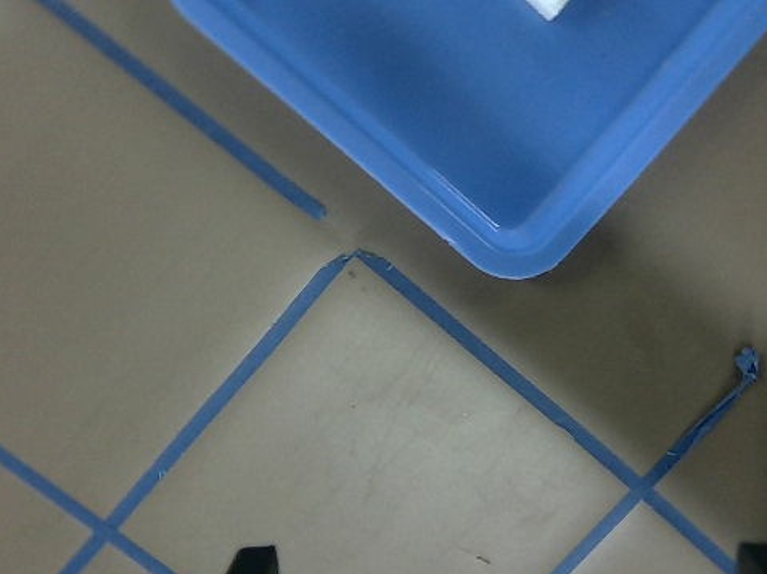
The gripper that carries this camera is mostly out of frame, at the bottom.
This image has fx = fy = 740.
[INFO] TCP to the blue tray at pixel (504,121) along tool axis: 11.4 in
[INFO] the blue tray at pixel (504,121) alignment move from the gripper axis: 0.7 in right; 4.9 in up
